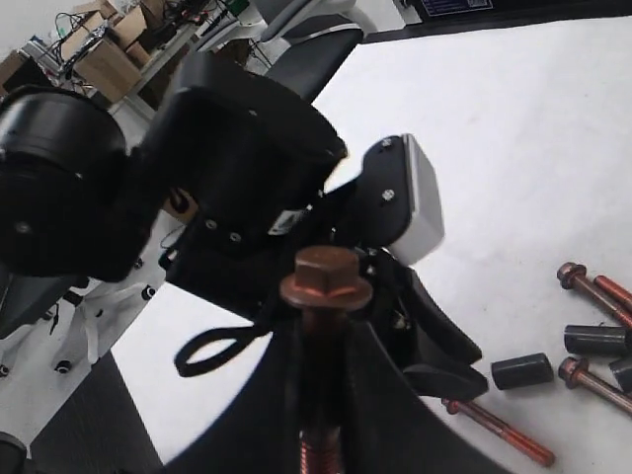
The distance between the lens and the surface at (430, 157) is 50.0 cm.
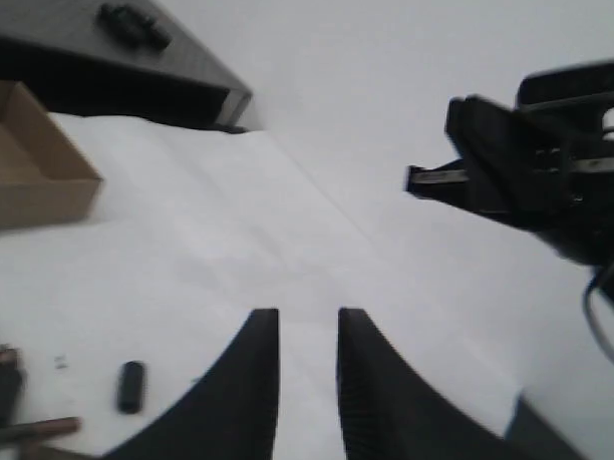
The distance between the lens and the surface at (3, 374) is 30.6 cm.
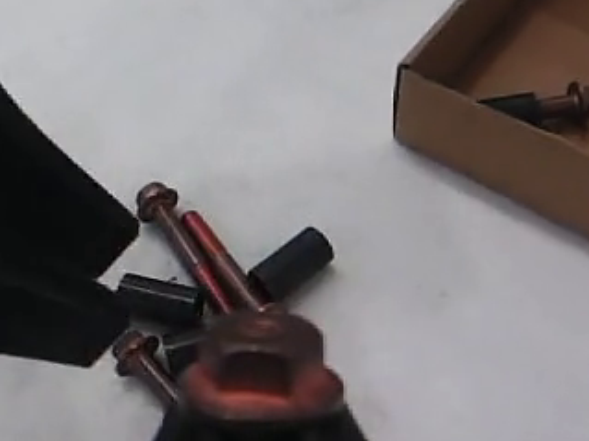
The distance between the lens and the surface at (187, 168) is 41.4 cm.
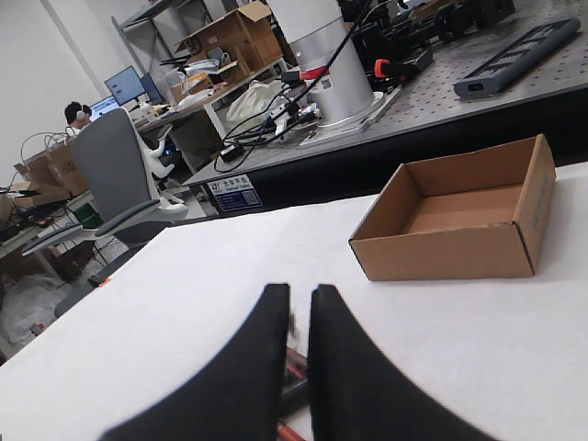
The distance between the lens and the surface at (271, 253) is 59.7 cm.
